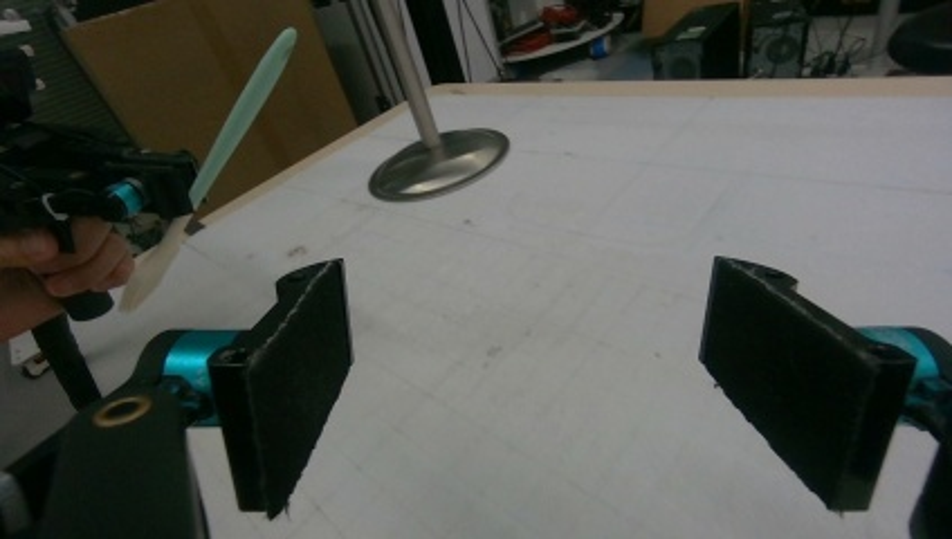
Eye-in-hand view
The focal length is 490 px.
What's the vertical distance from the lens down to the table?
The camera is at 18.8 centimetres.
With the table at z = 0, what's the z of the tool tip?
I'd estimate 11.7 centimetres.
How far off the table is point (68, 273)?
It's 9.3 centimetres up.
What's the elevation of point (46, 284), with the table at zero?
Its height is 9.0 centimetres.
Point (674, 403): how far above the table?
Its height is 0.0 centimetres.
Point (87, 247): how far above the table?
It's 10.3 centimetres up.
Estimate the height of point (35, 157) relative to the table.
It's 15.2 centimetres up.
